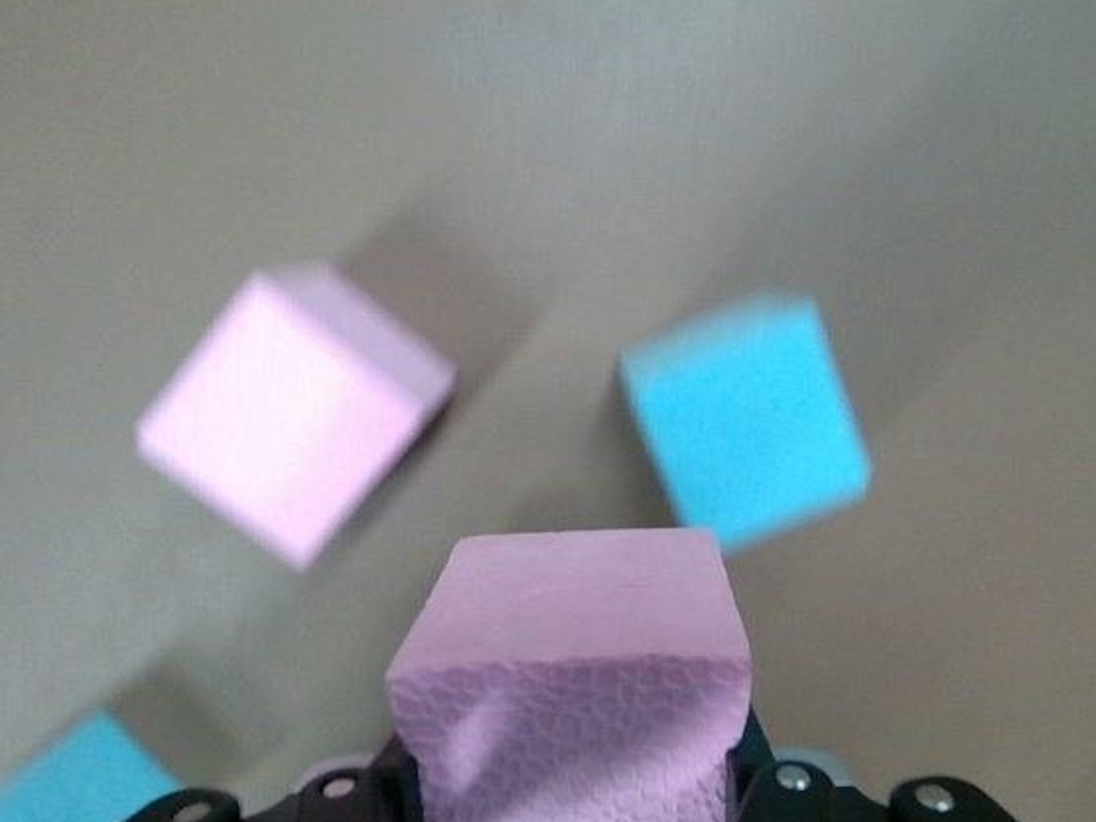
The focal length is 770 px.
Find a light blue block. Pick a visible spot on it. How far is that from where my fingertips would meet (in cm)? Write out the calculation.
Where the fingertips would meet: at (585, 702), depth ≈ 16.4 cm
Light blue block: at (738, 401), depth ≈ 22.8 cm
Forward = object depth - fingertip depth = 22.8 - 16.4 = 6.4 cm
Right of the fingertips ≈ 4.1 cm
Down from the fingertips ≈ -6.7 cm
Distance = √(forward² + right² + down²) = √(6.4² + 4.1² + (-6.7)²) = 10.1 cm
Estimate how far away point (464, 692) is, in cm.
12.0
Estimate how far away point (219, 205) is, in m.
0.263
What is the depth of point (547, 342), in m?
0.280
